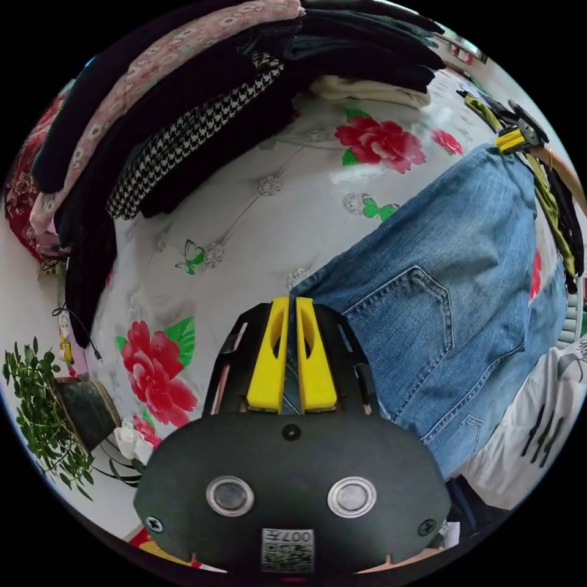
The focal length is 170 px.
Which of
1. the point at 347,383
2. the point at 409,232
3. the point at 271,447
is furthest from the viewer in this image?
the point at 409,232

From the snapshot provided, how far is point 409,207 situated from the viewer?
0.162m

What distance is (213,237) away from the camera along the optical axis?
0.188 m

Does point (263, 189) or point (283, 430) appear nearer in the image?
point (283, 430)

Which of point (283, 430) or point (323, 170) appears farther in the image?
point (323, 170)

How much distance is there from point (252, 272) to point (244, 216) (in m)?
0.069

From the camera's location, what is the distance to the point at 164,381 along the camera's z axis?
0.637 feet

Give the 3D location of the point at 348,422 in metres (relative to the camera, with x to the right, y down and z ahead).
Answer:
(0.018, 0.042, 0.048)

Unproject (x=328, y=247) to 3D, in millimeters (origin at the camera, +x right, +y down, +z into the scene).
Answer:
(34, -52, 170)

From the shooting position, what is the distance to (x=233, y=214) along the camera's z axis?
0.185 meters

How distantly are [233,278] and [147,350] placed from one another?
19.1cm

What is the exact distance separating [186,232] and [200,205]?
0.041 m

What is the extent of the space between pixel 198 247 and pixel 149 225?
0.134 metres

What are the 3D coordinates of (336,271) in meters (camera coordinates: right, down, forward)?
(0.043, -0.028, 0.175)

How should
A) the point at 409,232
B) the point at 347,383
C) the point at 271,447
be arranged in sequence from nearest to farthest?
the point at 271,447, the point at 347,383, the point at 409,232

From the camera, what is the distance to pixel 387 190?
16.2cm

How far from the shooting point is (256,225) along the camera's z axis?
181mm

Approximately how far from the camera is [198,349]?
0.186 m

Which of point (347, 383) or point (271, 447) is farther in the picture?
point (347, 383)

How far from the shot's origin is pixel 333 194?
17.1 centimetres

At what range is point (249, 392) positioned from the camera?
63 mm

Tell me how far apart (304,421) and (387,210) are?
20.7 centimetres

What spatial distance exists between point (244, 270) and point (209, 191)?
0.439ft
